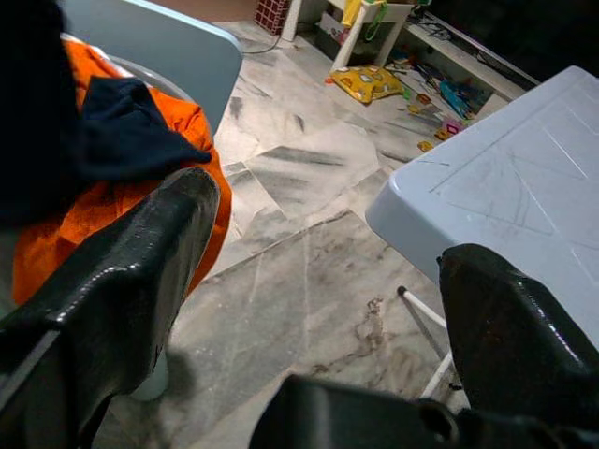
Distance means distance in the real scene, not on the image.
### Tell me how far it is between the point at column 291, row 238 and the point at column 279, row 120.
around 57.6 cm

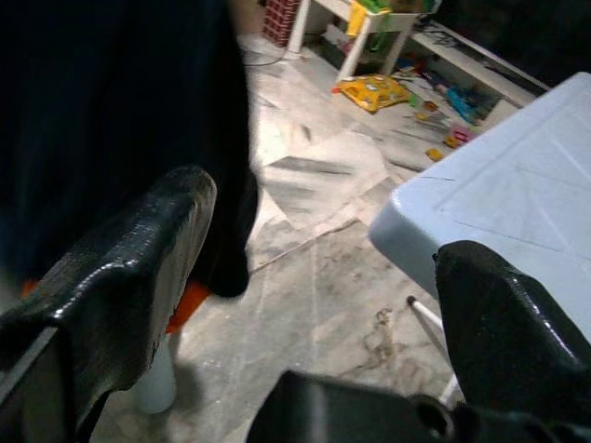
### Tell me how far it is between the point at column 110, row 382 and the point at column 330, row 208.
around 123.2 cm

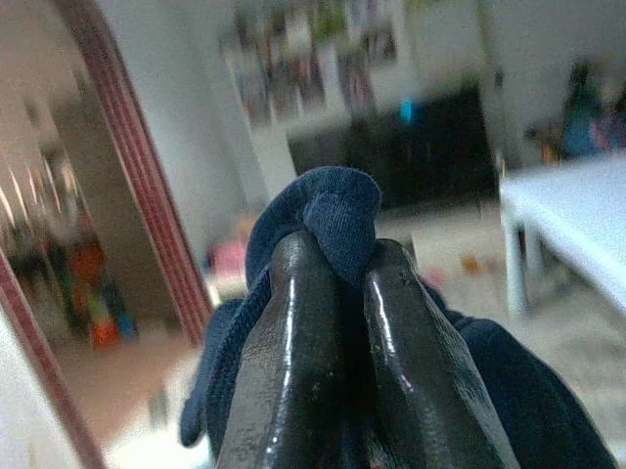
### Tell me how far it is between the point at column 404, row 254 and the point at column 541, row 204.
around 89.2 cm

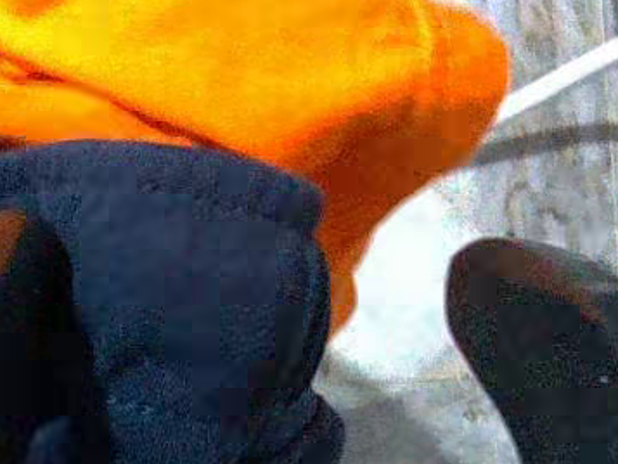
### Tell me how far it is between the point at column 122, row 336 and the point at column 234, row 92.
around 4.5 cm

